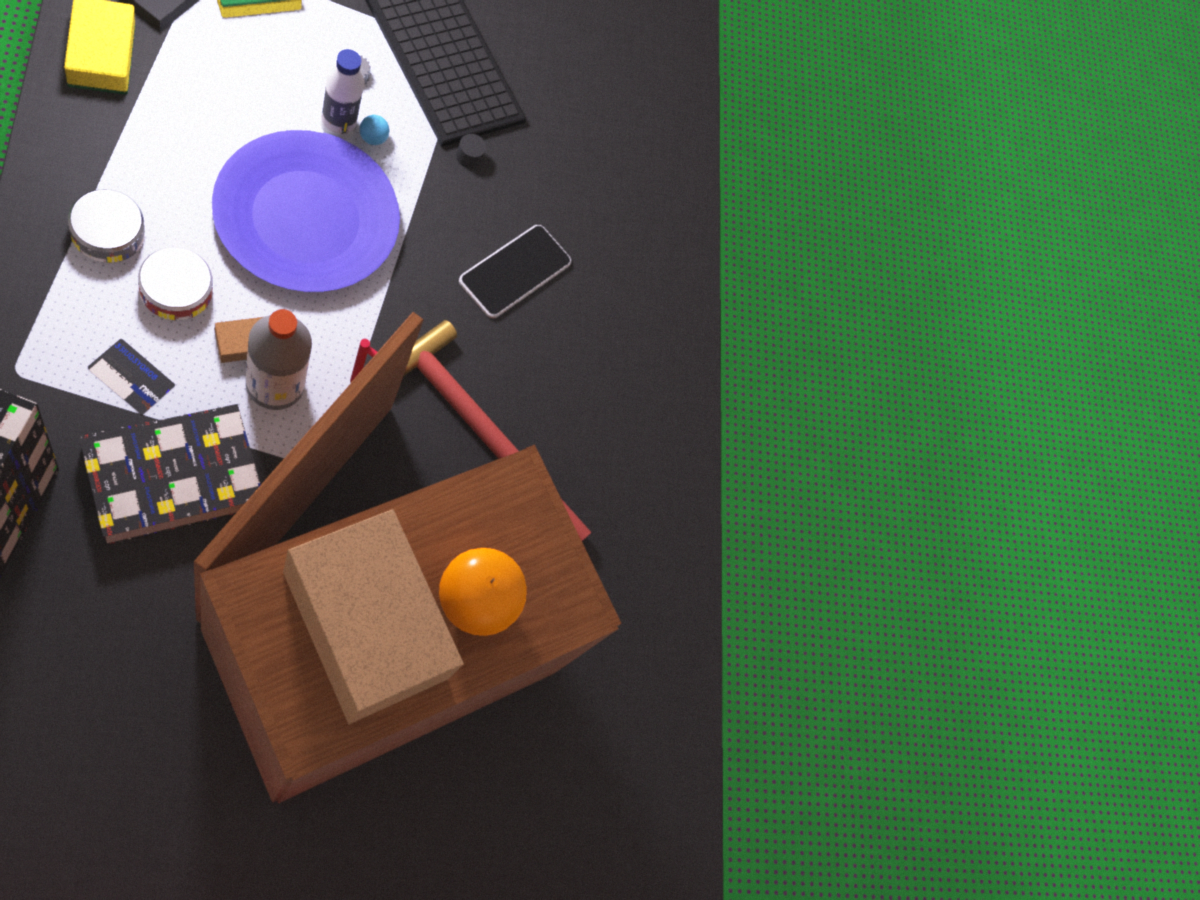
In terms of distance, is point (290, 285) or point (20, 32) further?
point (20, 32)

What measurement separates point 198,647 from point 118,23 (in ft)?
2.608

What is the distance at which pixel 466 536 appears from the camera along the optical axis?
124.2 centimetres

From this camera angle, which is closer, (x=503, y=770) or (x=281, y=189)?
(x=503, y=770)

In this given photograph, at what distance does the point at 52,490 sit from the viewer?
1396 millimetres

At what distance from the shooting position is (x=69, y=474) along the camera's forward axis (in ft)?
4.616

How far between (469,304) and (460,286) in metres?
0.028

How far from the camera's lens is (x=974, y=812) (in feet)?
7.607

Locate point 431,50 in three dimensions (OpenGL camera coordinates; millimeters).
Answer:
(-232, 551, -1719)

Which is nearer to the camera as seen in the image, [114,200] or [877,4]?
[114,200]

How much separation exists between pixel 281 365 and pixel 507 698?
0.463 m

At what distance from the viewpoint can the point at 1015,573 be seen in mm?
2522

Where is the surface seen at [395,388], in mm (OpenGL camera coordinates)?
(-239, 72, -1458)

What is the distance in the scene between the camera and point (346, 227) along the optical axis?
1.605 m

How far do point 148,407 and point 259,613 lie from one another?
416mm

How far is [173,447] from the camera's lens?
1416 mm

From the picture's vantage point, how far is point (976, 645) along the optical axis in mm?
2440

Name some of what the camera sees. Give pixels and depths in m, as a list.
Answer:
- plate [305,210]: 1.596 m
- ball [374,129]: 1.628 m
